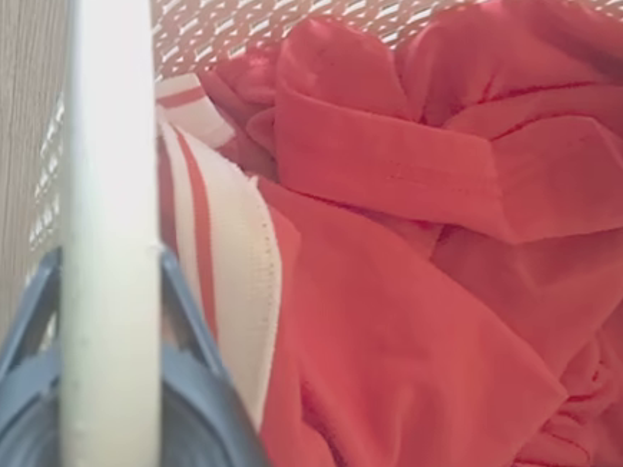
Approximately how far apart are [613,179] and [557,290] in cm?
3.8

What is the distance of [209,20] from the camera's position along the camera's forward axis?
19.4cm

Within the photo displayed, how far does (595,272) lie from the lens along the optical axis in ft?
0.81

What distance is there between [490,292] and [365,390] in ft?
0.18

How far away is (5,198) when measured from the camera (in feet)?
1.47

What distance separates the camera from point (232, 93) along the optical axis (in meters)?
0.21

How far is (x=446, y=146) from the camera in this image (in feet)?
0.71

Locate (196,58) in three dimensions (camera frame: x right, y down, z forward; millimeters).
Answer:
(-33, -52, 201)

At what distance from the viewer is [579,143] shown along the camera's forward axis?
0.23 meters

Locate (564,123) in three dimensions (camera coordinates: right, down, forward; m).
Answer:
(0.071, -0.032, 0.223)

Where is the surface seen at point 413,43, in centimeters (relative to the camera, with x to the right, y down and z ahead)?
(2.9, -5.7, 22.0)

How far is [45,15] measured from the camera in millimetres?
484

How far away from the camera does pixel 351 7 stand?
214 mm

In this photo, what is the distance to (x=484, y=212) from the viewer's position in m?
0.22

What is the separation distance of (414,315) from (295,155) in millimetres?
57
